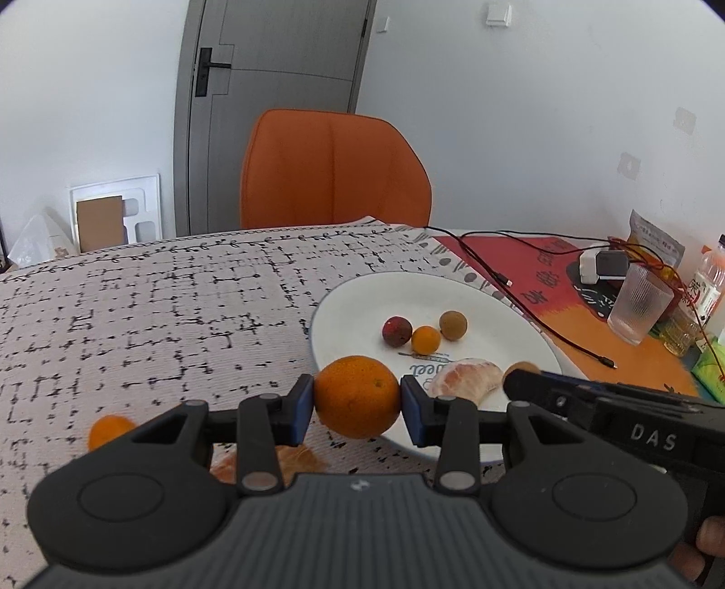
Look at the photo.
Do you think the brown fruit at pixel (x=453, y=324) or the charger at pixel (x=602, y=267) is closer to the camera?
the brown fruit
Could you estimate how far the patterned cloth at pixel (x=135, y=326) is from the camera, in millimeters?
244 mm
How far from the camera would you say the white plate at pixel (x=344, y=312) is, in millimeters?
273 mm
